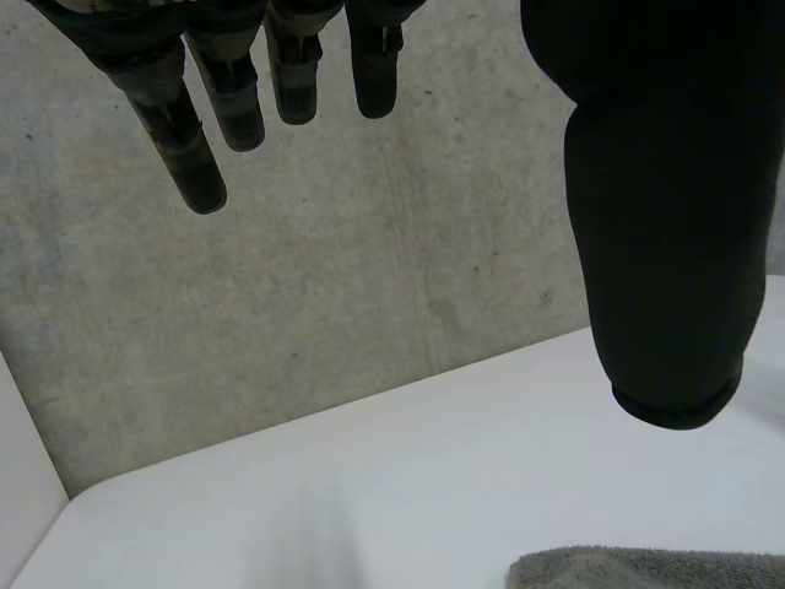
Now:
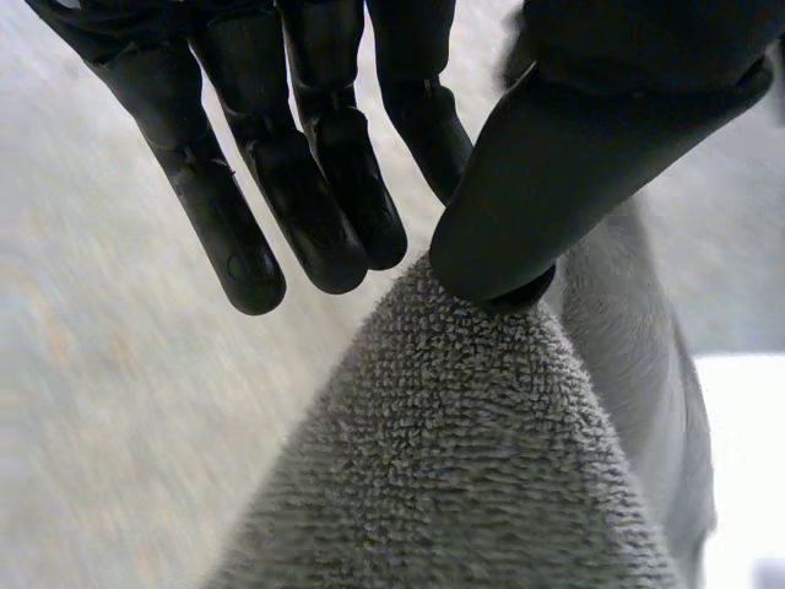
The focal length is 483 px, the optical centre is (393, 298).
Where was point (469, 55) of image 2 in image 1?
out of view
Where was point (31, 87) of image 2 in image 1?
out of view
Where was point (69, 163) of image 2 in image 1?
out of view
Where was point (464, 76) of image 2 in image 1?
out of view
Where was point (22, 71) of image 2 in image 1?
out of view
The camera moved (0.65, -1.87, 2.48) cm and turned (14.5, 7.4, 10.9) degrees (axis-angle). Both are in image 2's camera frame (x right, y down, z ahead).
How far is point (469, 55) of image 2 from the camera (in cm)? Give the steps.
In image 1: out of view, so can't triangulate
Depth ≈ 83.9 cm
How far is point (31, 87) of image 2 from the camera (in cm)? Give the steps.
In image 1: out of view, so can't triangulate
Depth ≈ 59.8 cm
